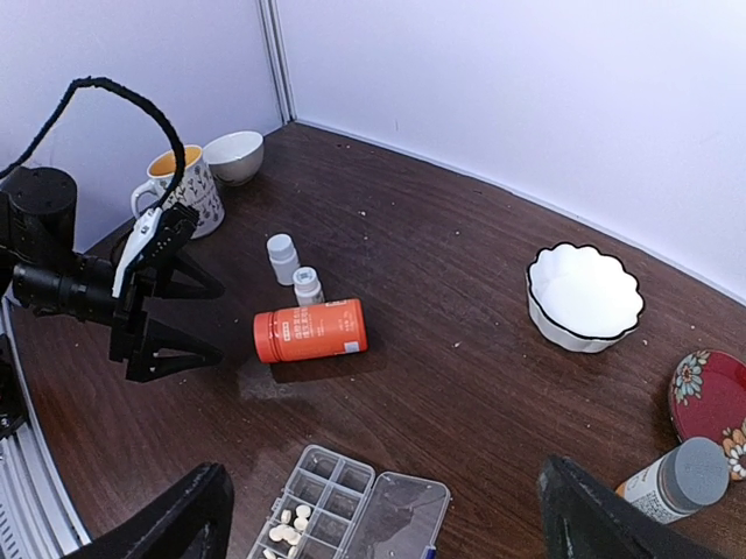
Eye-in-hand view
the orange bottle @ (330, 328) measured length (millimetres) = 107
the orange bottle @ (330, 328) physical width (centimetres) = 5
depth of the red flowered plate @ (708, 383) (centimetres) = 32
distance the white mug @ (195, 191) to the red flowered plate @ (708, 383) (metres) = 0.69
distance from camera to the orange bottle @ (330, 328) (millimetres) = 370
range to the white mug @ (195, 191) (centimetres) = 50
